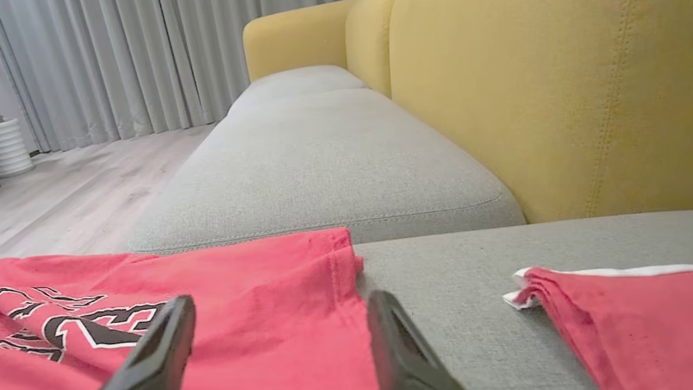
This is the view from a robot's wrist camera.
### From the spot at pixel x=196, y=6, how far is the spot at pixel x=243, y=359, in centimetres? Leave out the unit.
351.6

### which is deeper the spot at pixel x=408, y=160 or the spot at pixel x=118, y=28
spot at pixel x=118, y=28

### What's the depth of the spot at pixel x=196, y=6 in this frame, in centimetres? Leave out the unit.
325.1

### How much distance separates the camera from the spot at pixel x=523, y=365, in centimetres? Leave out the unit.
22.3

